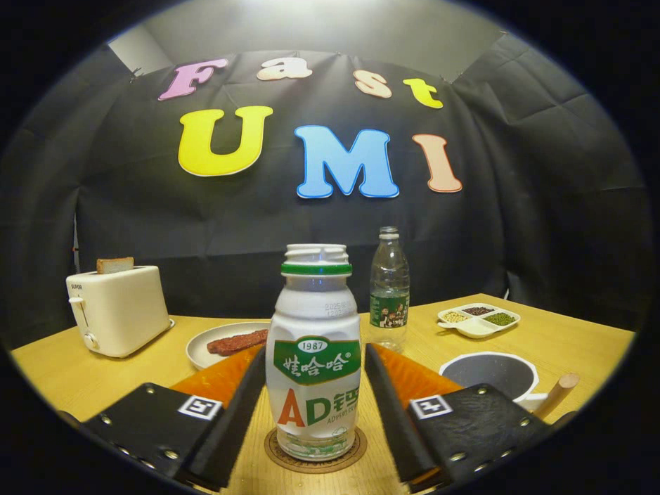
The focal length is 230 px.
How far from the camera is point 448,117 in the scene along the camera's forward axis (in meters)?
0.798

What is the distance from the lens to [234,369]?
0.100m

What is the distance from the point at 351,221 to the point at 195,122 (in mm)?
658

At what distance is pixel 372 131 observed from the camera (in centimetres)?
70.8

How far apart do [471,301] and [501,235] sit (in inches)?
18.71

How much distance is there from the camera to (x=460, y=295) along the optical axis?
0.769 metres

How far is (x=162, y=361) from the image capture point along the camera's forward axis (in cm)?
24.1

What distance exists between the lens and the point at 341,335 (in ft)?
0.360

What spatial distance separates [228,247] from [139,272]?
0.950ft

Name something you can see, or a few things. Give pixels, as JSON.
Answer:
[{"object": "pale wooden table", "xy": [98, 379]}]

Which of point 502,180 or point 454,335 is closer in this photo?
point 454,335

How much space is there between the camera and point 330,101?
677 millimetres

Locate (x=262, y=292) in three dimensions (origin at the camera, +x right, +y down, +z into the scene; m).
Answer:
(-0.189, 0.143, 0.615)

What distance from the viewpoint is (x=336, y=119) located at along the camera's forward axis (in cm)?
68.0

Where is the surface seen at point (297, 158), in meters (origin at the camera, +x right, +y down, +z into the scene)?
(-0.096, -0.311, 0.650)

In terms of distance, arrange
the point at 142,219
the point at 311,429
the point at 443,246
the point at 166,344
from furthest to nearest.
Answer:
the point at 443,246
the point at 142,219
the point at 166,344
the point at 311,429

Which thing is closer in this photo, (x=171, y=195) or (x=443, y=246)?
(x=171, y=195)

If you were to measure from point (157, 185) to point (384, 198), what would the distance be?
72.5cm
